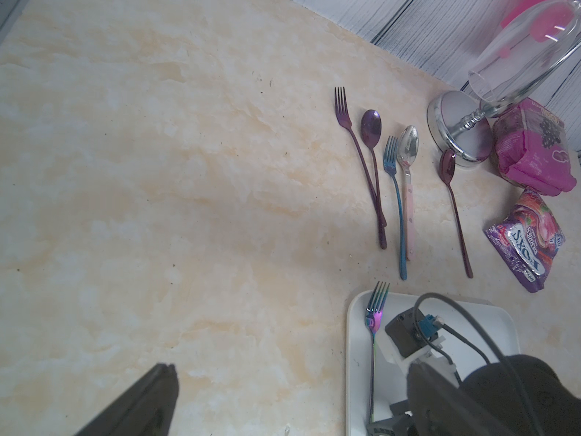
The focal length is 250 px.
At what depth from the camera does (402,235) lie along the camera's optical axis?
362 mm

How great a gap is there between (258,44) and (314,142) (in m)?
0.156

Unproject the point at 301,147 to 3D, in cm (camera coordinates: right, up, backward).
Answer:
(1.4, 8.9, -33.7)

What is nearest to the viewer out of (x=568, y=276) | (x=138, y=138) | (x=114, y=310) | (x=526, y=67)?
(x=114, y=310)

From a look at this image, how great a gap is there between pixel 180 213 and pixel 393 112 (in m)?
0.378

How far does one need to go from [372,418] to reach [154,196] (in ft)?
1.068

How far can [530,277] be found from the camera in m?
0.433

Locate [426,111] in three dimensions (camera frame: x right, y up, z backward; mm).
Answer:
(250, 183, -471)

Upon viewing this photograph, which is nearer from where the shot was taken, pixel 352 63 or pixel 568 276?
pixel 352 63

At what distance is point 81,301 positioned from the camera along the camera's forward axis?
203 mm

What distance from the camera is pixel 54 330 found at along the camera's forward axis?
19.1cm

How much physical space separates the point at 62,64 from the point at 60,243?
0.583 ft

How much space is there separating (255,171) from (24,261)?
0.739 ft

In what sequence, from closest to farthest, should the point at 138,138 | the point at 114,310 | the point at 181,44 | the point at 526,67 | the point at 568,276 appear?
the point at 114,310, the point at 138,138, the point at 181,44, the point at 526,67, the point at 568,276

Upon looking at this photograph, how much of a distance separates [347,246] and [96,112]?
31.6 centimetres

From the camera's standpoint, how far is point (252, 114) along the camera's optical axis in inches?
12.60

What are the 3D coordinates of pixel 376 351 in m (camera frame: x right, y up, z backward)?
(0.102, -0.150, -0.296)

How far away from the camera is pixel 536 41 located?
339 mm

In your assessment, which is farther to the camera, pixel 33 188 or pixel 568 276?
pixel 568 276

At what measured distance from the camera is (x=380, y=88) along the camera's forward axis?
0.436m

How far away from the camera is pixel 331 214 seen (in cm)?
32.7

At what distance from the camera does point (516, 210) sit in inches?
17.99

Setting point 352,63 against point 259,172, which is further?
point 352,63
